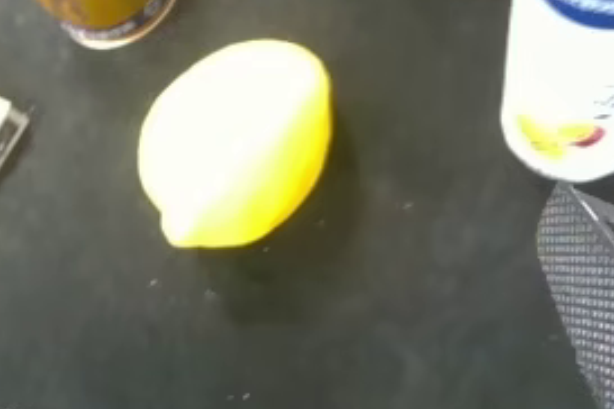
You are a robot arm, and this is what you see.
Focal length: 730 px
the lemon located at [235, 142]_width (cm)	7.3
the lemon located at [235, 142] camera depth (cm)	26.3
